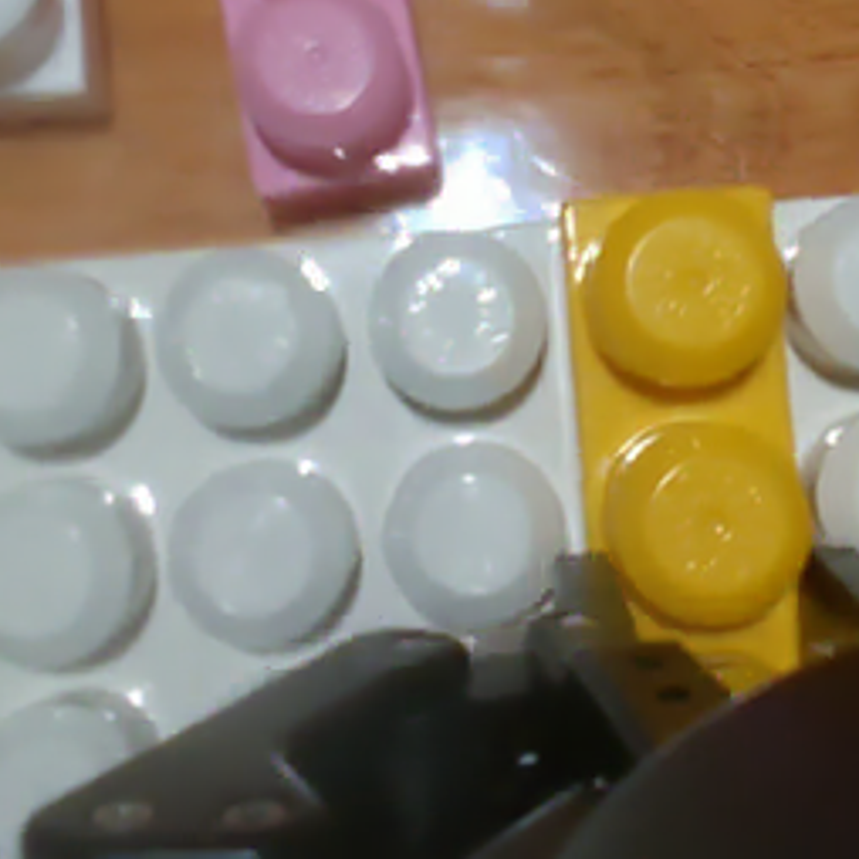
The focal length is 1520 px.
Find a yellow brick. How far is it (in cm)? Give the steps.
Pixel: (678, 272)
Endpoints: (583, 450), (789, 433)
Span in the image = √((789 − 583)² + (450 − 433)²) = 207 px
Actual span ≈ 2.9 cm
Distance from the camera = focal length × actual span ÷ span in the image = 1520 × 2.9 ÷ 207 = 21.3 cm
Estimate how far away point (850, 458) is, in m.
0.220
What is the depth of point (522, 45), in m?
0.268
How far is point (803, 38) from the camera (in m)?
0.267
